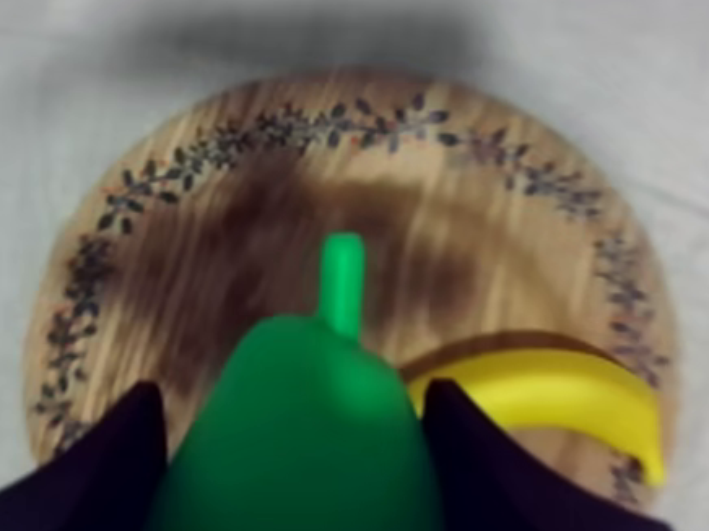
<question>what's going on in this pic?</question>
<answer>A gripper with dark fingers has a green pear-like object close to the camera, above a round wooden board with a leafy border and a yellow banana on it.</answer>
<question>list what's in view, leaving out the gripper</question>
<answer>A green pear-like object with a stem, a yellow banana, and a wooden board with a leafy border on a pale surface.</answer>
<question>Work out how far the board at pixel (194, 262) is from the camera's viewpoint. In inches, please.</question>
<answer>10.4 inches, roughly.</answer>
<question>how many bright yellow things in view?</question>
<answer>There is one bright yellow thing in view.</answer>
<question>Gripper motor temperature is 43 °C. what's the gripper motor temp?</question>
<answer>43 °C</answer>
